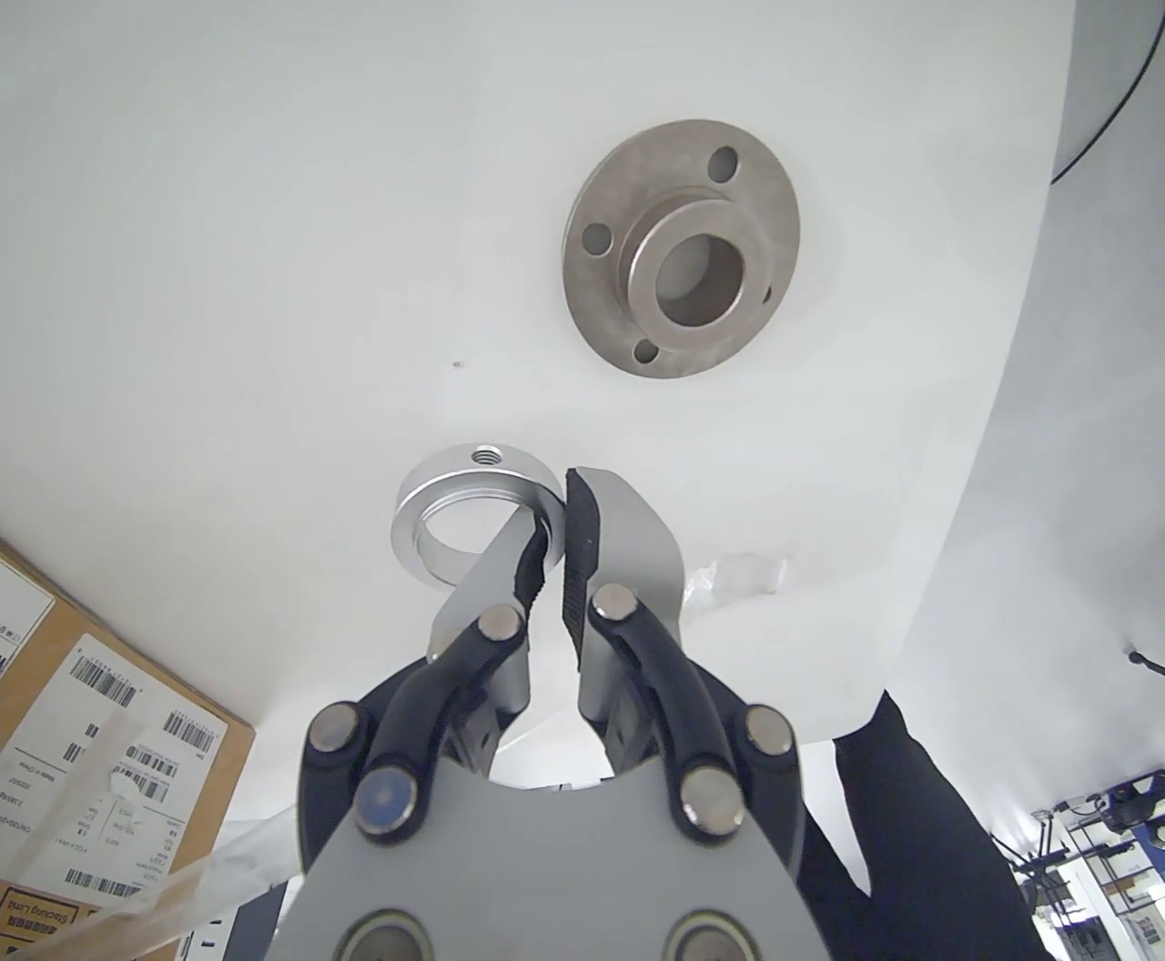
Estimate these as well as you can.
If the grey round flange at (x=467, y=471) were shoved straight away from the grey steel flange at (x=697, y=191), which way would it slide in the camera's view, right or left? Answer in JSON. -> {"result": "left"}
Would sliding the grey steel flange at (x=697, y=191) rightward in the image start closing the horizontal gap to the grey round flange at (x=467, y=471)? Answer in JSON. -> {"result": "no"}
Which side of the photo is the box at (x=119, y=765) not on, left or right? Answer in JSON. -> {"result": "right"}
